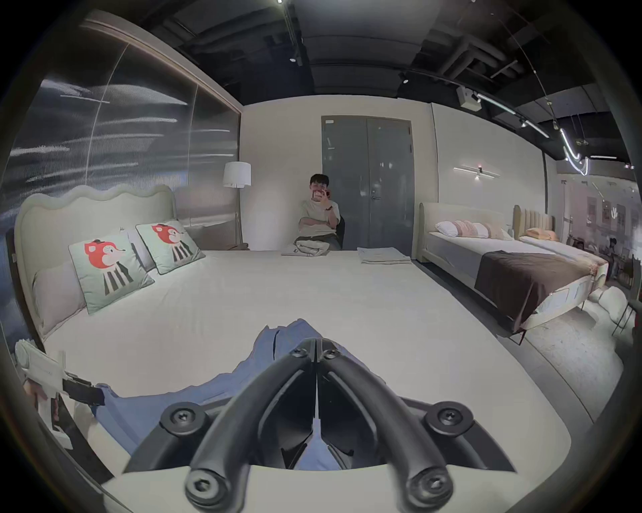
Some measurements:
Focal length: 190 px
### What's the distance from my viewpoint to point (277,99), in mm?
2405mm.

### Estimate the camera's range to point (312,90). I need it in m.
Maybe 2.316m.

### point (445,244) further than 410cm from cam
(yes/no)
No

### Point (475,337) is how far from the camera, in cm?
Looks like 37.6cm.

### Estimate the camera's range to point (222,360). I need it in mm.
I'd estimate 351mm.

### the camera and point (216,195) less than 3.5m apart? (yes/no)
Yes

